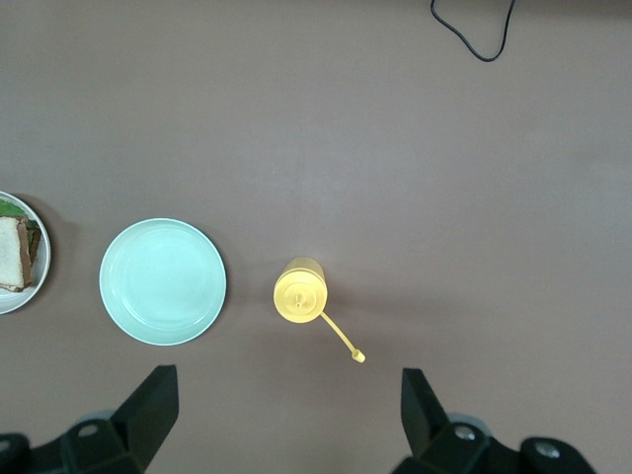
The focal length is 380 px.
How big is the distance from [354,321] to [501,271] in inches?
9.66

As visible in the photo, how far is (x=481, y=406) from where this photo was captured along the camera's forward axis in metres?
0.612

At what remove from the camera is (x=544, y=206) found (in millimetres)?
594

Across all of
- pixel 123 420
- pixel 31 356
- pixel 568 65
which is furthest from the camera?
pixel 31 356

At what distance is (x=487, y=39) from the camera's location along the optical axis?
586 millimetres

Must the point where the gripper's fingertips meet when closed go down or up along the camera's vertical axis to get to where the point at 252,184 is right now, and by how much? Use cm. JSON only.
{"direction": "up", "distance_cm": 14.6}

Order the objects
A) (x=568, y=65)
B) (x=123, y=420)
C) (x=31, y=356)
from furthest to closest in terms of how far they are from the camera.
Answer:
(x=31, y=356), (x=568, y=65), (x=123, y=420)

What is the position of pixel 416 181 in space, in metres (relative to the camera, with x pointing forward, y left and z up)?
(0.597, -0.153, 0.090)

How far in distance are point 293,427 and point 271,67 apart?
0.576 meters

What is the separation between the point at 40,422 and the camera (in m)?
0.630

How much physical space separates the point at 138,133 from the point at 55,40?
0.196 m

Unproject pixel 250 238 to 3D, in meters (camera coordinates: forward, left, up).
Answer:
(0.607, 0.108, 0.000)

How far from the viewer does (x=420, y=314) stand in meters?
0.606

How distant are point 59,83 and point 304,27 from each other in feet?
1.310

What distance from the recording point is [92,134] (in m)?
0.606

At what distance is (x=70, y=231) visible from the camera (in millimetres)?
614

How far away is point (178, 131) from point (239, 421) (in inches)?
18.81

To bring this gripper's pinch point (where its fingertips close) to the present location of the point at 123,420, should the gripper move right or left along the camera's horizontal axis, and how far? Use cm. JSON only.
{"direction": "left", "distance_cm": 4.8}

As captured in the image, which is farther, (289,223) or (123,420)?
(289,223)

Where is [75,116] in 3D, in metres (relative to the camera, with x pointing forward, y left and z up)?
(0.605, 0.388, 0.196)

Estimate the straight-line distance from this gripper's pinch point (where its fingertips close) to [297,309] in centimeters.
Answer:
27.6

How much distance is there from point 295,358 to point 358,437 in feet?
0.546

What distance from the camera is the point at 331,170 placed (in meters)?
0.599

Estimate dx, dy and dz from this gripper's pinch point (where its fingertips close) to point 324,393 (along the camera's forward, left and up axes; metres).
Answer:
(0.453, -0.020, -0.191)

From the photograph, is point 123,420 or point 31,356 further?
point 31,356

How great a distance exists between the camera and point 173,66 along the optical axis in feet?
1.961
